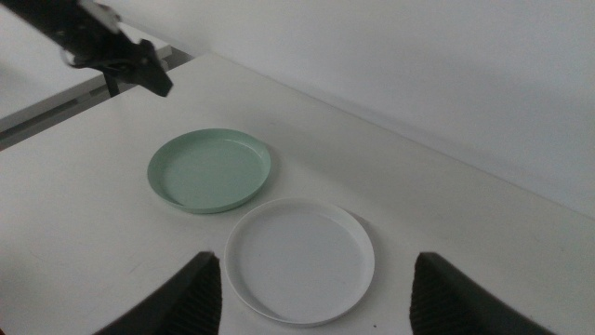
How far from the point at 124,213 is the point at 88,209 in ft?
0.175

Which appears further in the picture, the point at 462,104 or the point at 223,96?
the point at 223,96

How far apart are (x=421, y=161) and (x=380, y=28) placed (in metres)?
0.220

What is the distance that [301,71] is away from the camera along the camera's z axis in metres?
0.809

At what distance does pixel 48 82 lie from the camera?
84.5cm

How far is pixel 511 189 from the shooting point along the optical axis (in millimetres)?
637

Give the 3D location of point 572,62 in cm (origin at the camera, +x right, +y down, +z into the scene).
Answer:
(34.1, -13.0, 51.1)

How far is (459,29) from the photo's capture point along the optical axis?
1.895 feet

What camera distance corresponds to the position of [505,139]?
62.2cm

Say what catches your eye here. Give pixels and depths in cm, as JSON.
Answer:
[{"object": "white bowl", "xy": [299, 259], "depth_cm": 54.1}]

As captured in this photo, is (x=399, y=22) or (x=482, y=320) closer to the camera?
(x=482, y=320)

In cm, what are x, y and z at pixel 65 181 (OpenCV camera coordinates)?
(-34.6, 1.9, 64.7)

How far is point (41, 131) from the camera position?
74.2 cm

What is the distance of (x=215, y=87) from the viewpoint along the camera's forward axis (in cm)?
84.9

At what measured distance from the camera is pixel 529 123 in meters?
0.586

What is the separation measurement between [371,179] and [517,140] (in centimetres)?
21.5

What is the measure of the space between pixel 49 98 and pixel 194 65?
28.8 centimetres

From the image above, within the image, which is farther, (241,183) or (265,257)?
(241,183)
